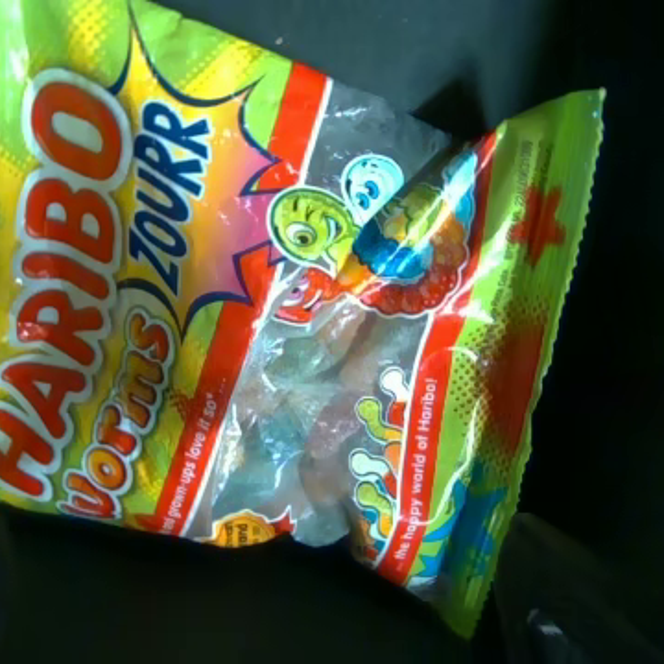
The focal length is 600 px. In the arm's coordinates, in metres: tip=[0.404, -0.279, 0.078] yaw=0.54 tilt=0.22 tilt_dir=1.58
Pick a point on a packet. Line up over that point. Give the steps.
Packet: pixel (231, 323)
Spot straight below the gripper: (221, 416)
Gap right in the picture ~ 0.002 m
Gap up in the picture ~ 0.025 m
Picture right, in the arm's axes = (cos(yaw), sin(yaw)) = (cos(0.54), sin(0.54)) = (0.858, 0.514)
Picture up, in the arm's axes = (-sin(yaw), cos(yaw)) = (-0.514, 0.858)
Move = gap right * picture right + gap up * picture up = 0.002 * (0.858, 0.514) + 0.025 * (-0.514, 0.858) = (-0.011, 0.022) m
New position = tip + move = (0.404, -0.279) + (-0.011, 0.022) = (0.393, -0.257) m
Length of the move = sqrt((-0.011)**2 + 0.022**2) = 0.025 m
Lined up to begin with (within 0.02 m)? 0.025 >= 0.02, so no
